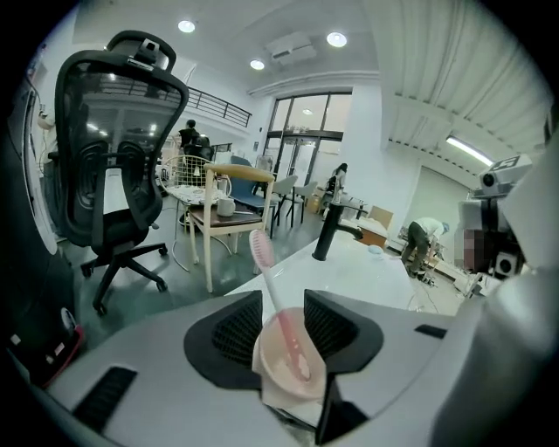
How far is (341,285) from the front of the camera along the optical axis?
30.9 cm

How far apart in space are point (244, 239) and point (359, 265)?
115.8cm

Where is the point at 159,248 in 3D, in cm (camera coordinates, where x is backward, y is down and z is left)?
(-77.9, 17.4, 92.0)

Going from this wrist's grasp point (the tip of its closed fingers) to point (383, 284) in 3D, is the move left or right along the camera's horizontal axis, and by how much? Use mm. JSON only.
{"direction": "right", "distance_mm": 323}

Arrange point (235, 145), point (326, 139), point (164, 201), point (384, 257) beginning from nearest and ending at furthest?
point (384, 257), point (164, 201), point (326, 139), point (235, 145)

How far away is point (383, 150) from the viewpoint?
9.240ft

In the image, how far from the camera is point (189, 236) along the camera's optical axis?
3.807ft

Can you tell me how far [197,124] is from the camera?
3830 millimetres

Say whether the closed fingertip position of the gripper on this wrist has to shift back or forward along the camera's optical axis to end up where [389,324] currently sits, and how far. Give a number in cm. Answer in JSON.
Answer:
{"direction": "back", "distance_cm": 6.2}

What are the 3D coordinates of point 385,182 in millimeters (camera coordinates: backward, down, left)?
(-2952, -1161, -2836)

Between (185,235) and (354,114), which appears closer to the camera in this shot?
(185,235)

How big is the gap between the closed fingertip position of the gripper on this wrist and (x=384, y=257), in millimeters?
635

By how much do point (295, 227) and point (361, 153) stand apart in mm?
3133

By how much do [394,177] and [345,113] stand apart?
8.992ft

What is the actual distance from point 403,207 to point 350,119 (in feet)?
9.864

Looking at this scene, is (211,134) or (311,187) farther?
(211,134)

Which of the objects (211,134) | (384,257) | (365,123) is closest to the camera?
(384,257)

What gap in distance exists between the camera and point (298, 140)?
4598mm

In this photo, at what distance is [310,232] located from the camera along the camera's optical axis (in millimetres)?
2052

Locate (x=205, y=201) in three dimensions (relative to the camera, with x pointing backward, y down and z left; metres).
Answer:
(-0.501, -0.101, 0.315)

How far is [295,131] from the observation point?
4541mm

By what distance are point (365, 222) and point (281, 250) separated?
1035mm

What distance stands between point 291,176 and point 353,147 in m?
3.157

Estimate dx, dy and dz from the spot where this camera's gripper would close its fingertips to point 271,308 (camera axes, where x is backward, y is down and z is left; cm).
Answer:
(-9.7, 9.1, 2.6)

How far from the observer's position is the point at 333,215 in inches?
13.94

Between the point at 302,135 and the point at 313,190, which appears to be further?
the point at 302,135

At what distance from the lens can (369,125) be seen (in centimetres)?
283.9
